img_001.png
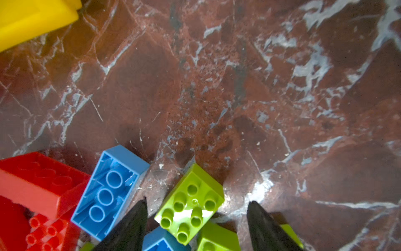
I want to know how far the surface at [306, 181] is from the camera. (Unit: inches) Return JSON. {"answer_in": 4.5}
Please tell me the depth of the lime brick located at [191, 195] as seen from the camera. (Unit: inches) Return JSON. {"answer_in": 3.9}
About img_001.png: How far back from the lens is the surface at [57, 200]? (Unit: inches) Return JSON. {"answer_in": 4.1}
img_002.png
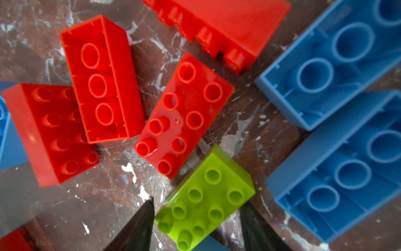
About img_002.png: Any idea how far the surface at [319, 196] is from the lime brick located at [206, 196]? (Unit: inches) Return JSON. {"answer_in": 2.3}
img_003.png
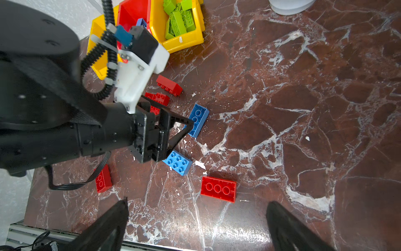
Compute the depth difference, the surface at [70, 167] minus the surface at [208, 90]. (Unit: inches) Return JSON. {"answer_in": 5.4}
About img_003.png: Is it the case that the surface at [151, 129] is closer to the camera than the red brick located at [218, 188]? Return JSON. {"answer": true}
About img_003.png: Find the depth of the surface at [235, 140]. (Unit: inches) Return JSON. {"answer_in": 11.4}
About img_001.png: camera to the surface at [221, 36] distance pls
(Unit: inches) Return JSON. {"answer_in": 4.3}
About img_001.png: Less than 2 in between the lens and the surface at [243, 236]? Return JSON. {"answer": false}
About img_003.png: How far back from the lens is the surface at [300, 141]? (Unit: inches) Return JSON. {"answer_in": 9.7}
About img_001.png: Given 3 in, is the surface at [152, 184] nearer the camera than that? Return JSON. {"answer": false}
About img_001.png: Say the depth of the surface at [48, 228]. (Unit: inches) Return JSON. {"answer_in": 4.6}
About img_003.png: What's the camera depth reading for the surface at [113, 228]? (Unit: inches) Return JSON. {"answer_in": 3.1}
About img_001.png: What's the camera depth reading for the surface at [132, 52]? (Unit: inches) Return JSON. {"answer_in": 4.6}
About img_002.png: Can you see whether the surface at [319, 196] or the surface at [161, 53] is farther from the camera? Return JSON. {"answer": "surface at [161, 53]"}
